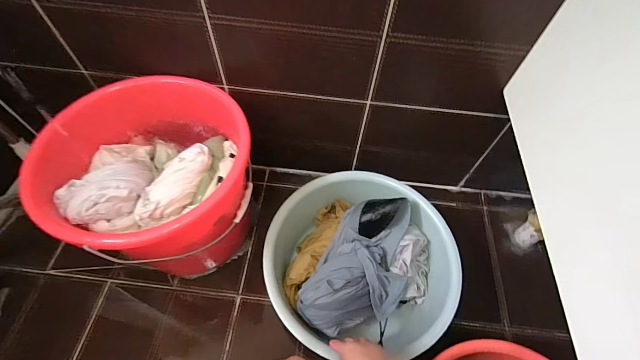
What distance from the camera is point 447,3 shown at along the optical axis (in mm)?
610

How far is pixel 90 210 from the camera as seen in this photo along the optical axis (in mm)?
533

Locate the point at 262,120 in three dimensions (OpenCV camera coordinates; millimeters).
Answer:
(-151, -157, 837)

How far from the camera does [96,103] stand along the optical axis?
1.966 ft

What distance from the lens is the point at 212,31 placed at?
0.56 meters

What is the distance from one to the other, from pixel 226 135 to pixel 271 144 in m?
0.20

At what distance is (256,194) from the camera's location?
0.88 meters

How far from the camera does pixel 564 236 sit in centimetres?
42.7

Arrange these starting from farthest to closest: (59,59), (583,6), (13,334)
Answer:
1. (13,334)
2. (59,59)
3. (583,6)

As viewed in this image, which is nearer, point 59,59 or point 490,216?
point 59,59

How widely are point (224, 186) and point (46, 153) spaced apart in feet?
1.04

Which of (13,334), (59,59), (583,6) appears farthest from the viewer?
(13,334)

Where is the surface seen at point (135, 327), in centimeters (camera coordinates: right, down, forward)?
(-72.2, 57.7, 124.8)

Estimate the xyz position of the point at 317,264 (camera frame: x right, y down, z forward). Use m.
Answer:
(-0.006, 0.176, 0.664)

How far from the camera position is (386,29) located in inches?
20.51

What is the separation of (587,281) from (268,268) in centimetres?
48.9

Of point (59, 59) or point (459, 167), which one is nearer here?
point (59, 59)

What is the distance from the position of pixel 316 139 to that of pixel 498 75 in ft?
1.49

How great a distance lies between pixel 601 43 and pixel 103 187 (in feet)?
2.49

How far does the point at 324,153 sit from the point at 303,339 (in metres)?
0.49

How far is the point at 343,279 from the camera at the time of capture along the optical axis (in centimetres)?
61.8

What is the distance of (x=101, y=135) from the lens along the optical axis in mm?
654
